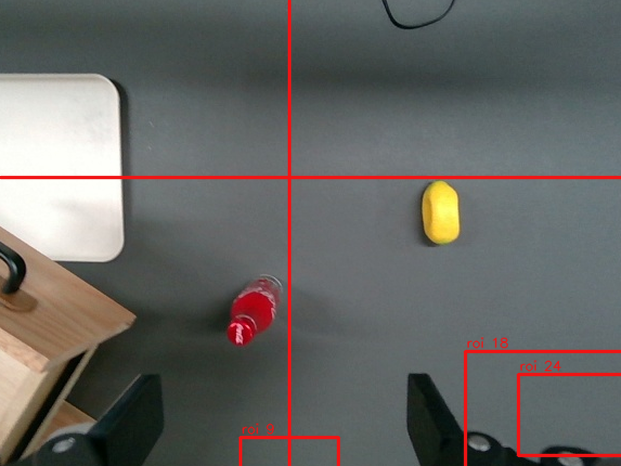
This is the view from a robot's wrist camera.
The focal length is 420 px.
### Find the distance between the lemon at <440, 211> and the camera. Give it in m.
0.551

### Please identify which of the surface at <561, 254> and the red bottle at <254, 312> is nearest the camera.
red bottle at <254, 312>

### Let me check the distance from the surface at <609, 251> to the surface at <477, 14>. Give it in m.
0.385

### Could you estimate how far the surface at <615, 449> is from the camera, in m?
0.624

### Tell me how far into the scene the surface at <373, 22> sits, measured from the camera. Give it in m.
0.580

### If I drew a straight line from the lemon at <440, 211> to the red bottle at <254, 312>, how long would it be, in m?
0.274

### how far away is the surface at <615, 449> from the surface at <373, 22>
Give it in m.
0.723

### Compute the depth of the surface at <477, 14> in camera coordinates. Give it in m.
0.575

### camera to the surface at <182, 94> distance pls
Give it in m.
0.597

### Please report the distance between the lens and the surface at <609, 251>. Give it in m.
0.598

